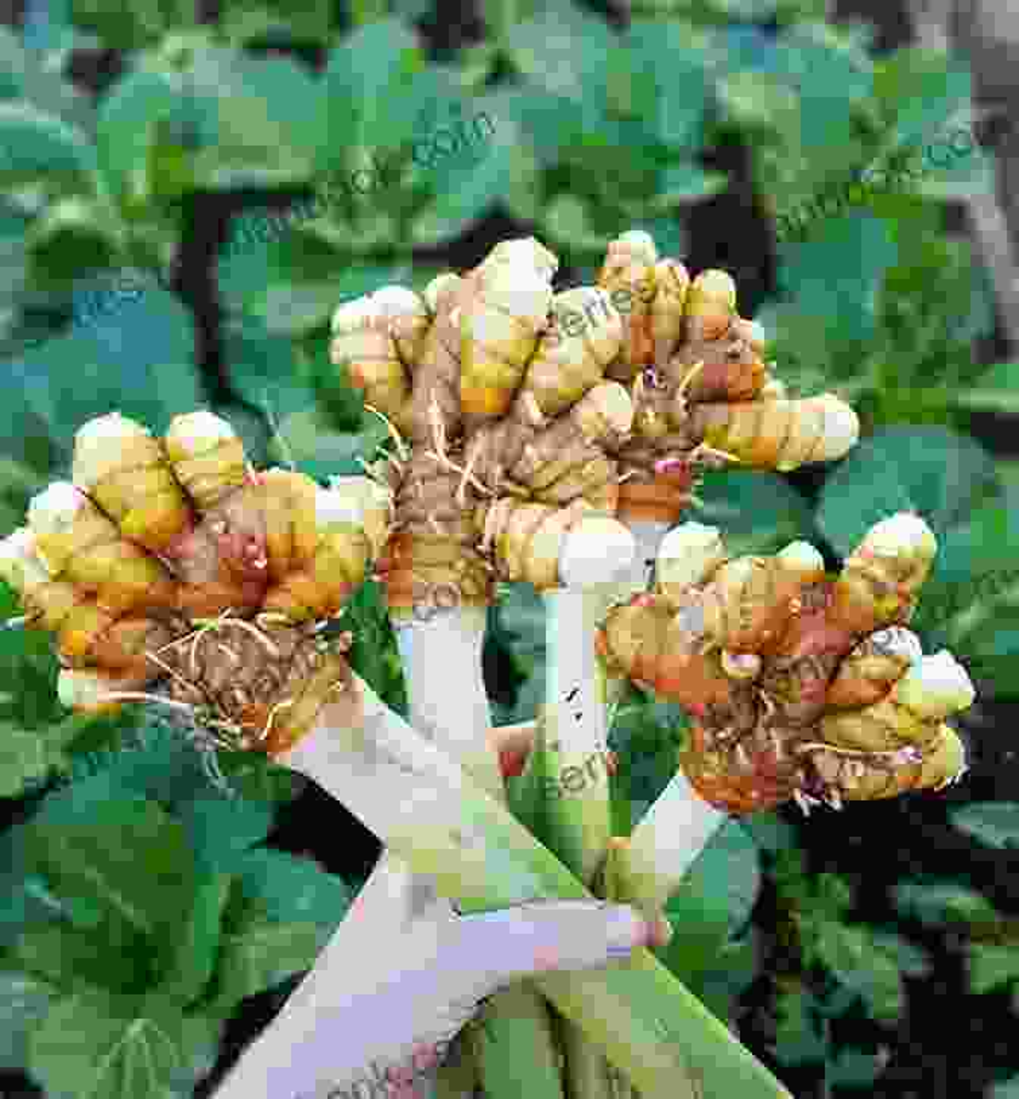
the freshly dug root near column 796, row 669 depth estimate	78.8 cm.
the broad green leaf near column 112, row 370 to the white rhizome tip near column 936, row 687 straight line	71.0 cm.
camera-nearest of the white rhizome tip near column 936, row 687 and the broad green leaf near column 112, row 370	The white rhizome tip.
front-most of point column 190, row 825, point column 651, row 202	Point column 190, row 825.
